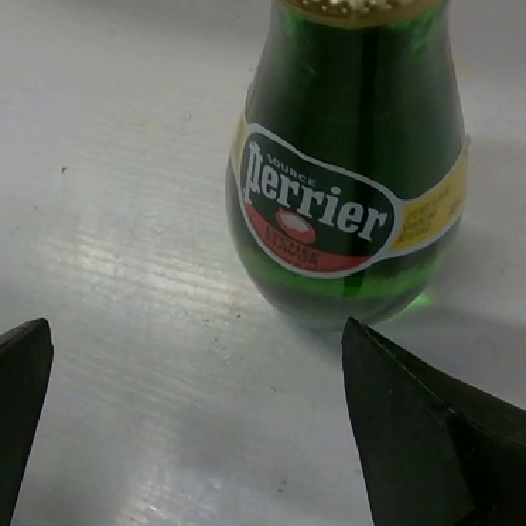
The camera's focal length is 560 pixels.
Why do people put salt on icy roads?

Salt lowers the freezing point of water, which helps the ice melt.

How far are the gripper fingertips from the green bottle near (351, 200) (cm)?

6.2 centimeters.

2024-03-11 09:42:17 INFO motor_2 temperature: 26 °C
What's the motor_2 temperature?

The motor_2 temperature is 26 °C.

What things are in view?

A green Perrier bottle, a pale surface and two dark gripper fingers are in view.

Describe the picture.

A green glass bottle with a gold cap stands on a scuffed whitish surface, with two black gripper fingers at the lower edges.

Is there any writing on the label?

Yes, the label has writing on it.

